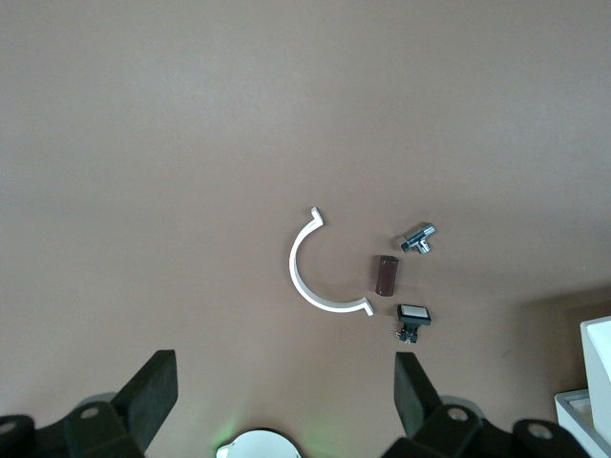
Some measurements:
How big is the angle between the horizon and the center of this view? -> 75 degrees
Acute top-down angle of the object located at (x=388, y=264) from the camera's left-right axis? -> 84 degrees
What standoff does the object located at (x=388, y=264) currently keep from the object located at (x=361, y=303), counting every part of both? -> 2.0 cm
